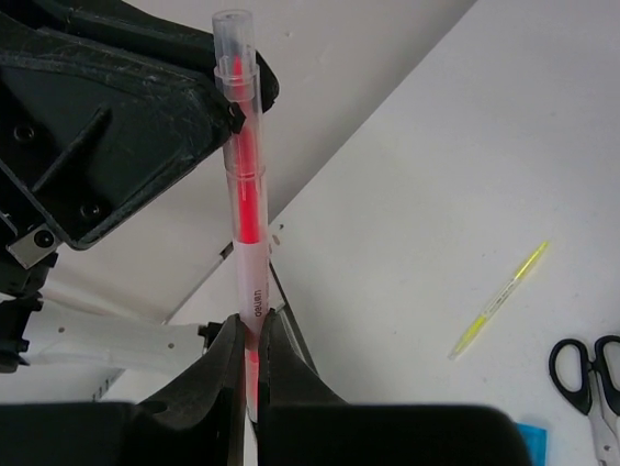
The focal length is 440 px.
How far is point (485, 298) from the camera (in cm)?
44.1
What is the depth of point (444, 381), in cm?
43.9
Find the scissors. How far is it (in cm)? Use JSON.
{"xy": [596, 400], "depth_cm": 34.0}
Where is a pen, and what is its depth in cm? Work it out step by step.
Location: (528, 264)
Opposite edges: (450, 358), (547, 240)
Span in the image = √((547 − 450)² + (358 − 240)²) = 153 px
Physical span ≈ 14.9 cm
Depth = focal length × physical span / span in the image = 440 × 14.9 / 153 = 42.8 cm
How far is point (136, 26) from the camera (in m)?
0.107
